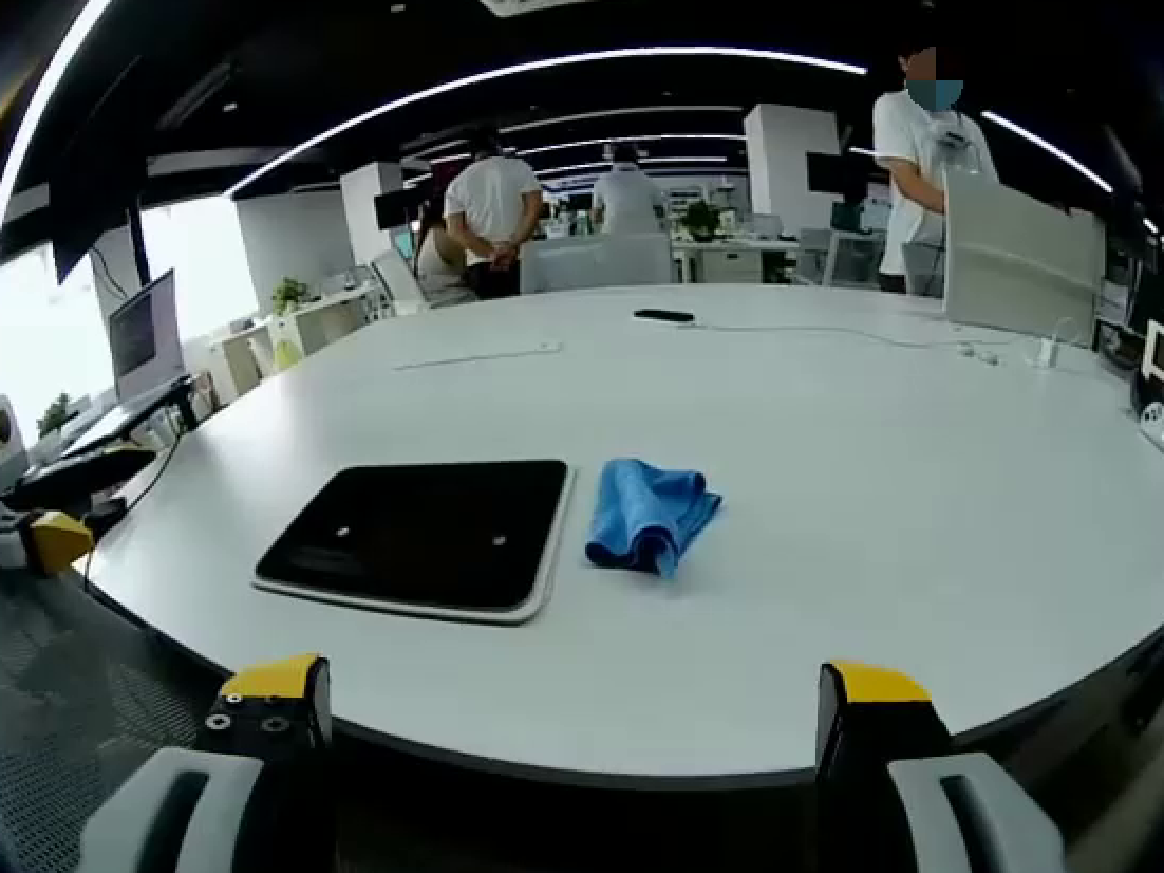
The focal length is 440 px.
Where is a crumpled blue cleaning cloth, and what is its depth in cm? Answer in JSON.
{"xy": [649, 514], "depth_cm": 23.2}
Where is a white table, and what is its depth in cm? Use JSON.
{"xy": [865, 504], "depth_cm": 24.9}
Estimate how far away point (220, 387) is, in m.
3.925
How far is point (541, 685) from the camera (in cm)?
18.8
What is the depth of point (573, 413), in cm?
44.4
